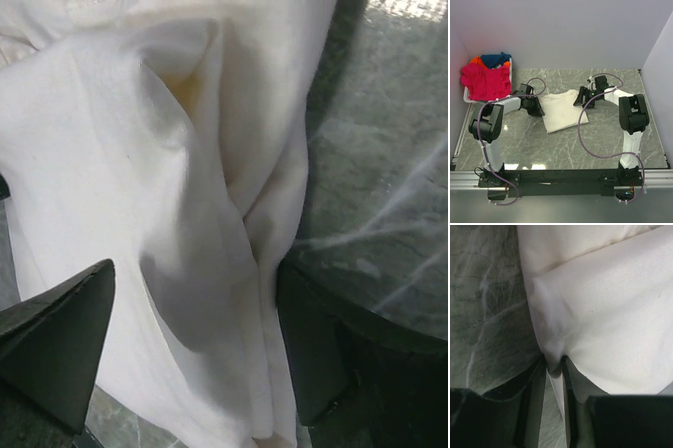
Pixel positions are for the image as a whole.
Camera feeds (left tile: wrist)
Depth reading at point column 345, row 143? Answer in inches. Roughly 4.6 in.
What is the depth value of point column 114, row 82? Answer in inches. Roughly 3.9 in.
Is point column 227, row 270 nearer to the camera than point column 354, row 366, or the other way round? Point column 354, row 366.
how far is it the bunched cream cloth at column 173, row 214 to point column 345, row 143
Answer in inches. Roughly 2.3 in.
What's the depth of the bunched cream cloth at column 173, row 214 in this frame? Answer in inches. Roughly 4.3 in.
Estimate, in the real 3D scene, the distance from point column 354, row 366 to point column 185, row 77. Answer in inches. Roughly 3.3 in.
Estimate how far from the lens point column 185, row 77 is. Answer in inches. Roughly 4.1 in.
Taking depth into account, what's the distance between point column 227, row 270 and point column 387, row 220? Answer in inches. Roughly 2.1 in.
